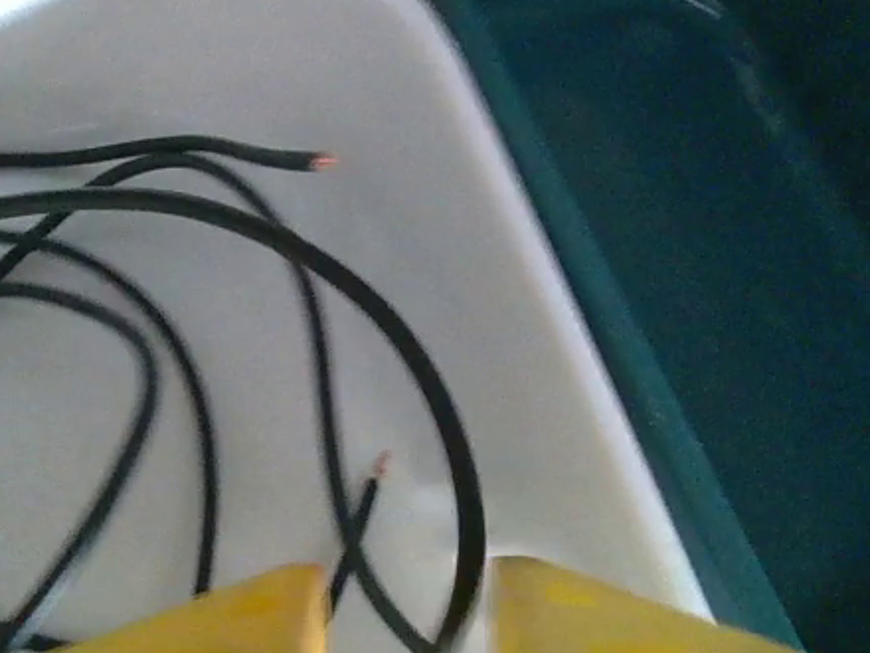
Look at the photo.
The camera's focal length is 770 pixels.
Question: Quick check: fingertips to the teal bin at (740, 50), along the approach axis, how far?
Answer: about 0.185 m

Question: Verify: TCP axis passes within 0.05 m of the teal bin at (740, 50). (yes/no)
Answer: no

